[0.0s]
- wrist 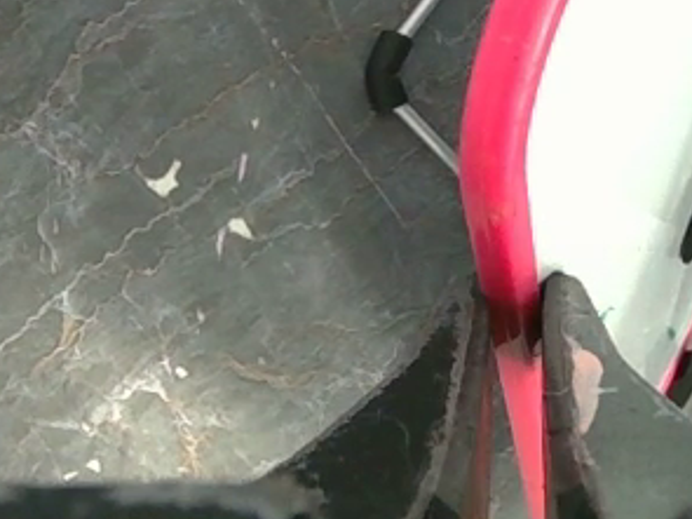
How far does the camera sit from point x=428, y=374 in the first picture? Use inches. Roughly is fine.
4
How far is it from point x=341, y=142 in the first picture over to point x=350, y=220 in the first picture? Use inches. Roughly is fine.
1
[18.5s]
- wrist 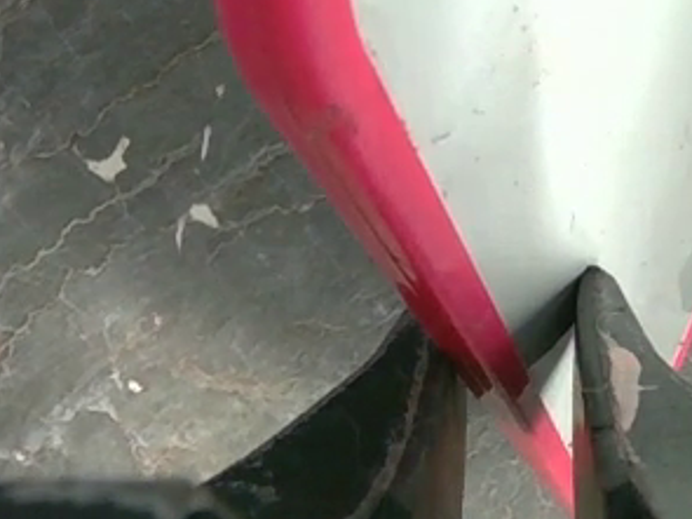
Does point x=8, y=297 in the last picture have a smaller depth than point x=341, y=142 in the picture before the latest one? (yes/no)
yes
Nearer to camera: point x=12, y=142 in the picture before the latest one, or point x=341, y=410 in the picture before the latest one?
point x=12, y=142 in the picture before the latest one
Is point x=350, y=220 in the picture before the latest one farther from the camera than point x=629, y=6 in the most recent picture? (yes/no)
yes
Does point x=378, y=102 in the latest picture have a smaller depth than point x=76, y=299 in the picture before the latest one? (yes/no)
yes
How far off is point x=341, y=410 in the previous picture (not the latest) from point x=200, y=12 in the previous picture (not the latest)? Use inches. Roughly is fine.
5
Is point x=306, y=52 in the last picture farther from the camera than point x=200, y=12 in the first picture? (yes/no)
no
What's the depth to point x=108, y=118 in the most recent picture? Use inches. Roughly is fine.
9
